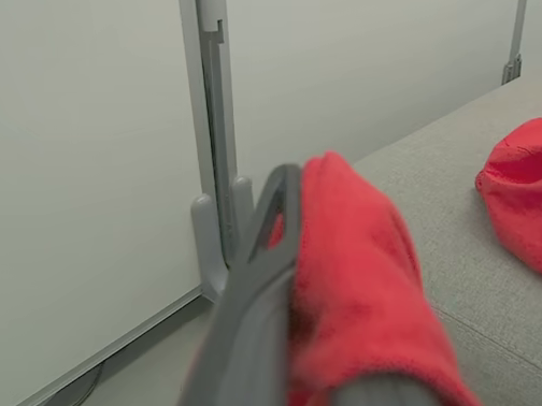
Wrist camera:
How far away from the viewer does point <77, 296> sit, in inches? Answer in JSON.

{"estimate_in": 28.7}

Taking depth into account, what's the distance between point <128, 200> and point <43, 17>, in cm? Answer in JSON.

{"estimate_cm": 26.0}

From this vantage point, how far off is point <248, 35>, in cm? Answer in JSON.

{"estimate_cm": 76.4}

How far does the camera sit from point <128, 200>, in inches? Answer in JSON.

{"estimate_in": 28.6}

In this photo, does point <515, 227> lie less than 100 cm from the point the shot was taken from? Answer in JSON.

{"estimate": true}

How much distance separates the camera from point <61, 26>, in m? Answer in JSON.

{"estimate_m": 0.577}

